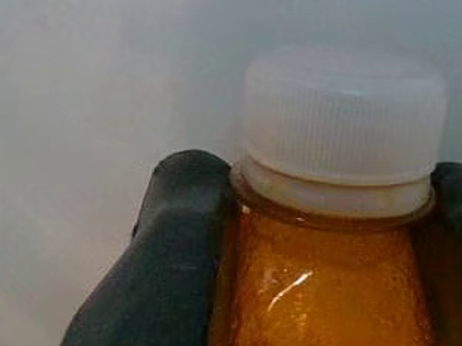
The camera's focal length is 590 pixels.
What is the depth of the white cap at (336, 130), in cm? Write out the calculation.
True size ≈ 2.8 cm
Edge pixels: (242, 127), (441, 135)
Size in the image = sqrt((441 - 242)^2 + (135 - 127)^2) = 199 px
Distance from the camera = focal length * true size / size in the image = 590 * 2.8 / 199 = 8.3 cm
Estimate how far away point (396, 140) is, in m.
0.077
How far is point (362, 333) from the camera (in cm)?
7.9
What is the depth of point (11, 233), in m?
0.115
